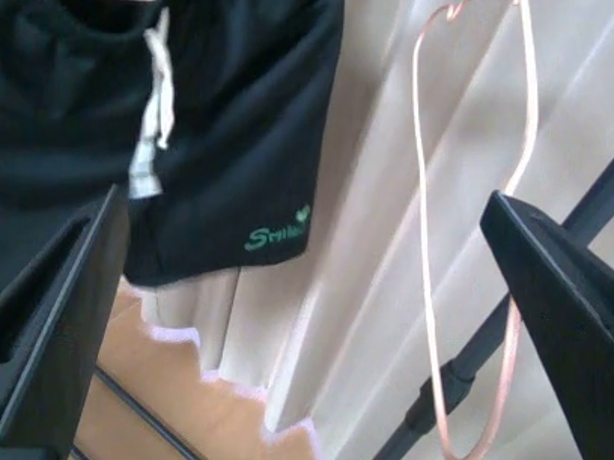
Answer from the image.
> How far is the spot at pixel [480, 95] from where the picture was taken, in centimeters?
58.9 cm
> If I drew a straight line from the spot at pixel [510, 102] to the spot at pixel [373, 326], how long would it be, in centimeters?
51.0 cm
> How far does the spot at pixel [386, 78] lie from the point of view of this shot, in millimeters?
638 mm
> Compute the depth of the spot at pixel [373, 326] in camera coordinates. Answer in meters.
0.943 m
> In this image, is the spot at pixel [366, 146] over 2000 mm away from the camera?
no
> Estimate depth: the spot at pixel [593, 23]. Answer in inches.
18.9 in
